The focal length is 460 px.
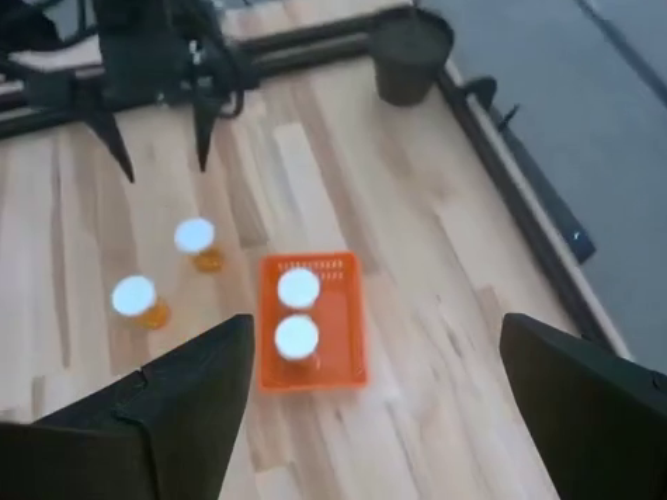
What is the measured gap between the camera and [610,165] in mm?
1730

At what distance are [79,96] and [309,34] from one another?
484 millimetres

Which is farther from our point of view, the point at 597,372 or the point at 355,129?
the point at 355,129

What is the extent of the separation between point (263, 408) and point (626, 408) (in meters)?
0.476

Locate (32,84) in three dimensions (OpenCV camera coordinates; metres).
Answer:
(-0.231, -0.127, 0.348)

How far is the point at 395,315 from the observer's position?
0.550 meters

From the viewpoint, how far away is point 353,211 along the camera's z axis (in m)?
0.617

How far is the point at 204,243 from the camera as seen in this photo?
0.520 metres

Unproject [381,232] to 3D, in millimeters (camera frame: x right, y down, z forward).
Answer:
(63, -23, 602)

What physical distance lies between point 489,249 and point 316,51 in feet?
1.397

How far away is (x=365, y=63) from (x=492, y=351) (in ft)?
1.625

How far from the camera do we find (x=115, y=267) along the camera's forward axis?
0.579 m

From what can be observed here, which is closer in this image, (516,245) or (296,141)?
(516,245)

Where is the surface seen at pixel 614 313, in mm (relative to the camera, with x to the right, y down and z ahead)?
(902, 205, 1446)

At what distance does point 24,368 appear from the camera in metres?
0.520

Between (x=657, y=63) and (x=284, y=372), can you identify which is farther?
(x=657, y=63)

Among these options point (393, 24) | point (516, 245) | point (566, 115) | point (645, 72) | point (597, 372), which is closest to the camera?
point (597, 372)

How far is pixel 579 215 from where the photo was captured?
1621 millimetres

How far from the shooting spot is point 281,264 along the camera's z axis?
52.8 centimetres

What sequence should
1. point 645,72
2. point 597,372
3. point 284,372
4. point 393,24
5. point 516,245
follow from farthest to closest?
point 645,72 > point 393,24 > point 516,245 > point 284,372 > point 597,372

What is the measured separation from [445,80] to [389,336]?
1.368 ft

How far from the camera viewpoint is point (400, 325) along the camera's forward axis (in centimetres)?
54.4

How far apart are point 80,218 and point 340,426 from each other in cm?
43.7
